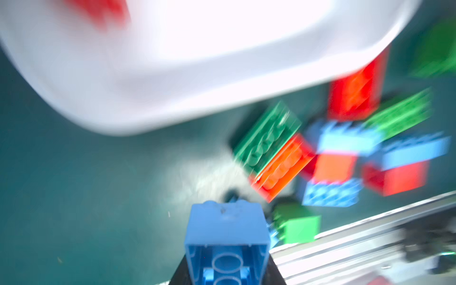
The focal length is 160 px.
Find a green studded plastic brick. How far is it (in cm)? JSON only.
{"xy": [277, 125], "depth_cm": 16.2}
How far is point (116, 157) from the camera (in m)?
0.170
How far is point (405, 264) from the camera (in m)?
0.271
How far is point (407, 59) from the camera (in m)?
0.178
